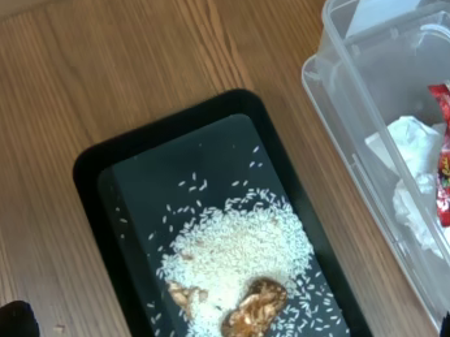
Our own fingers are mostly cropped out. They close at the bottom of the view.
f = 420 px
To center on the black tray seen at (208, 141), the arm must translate left.
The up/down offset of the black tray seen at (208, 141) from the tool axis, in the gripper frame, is 8.1 centimeters down.
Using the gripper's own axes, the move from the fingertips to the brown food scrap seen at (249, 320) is 0.7 centimeters to the right, 21.1 centimeters down and 21.4 centimeters forward.
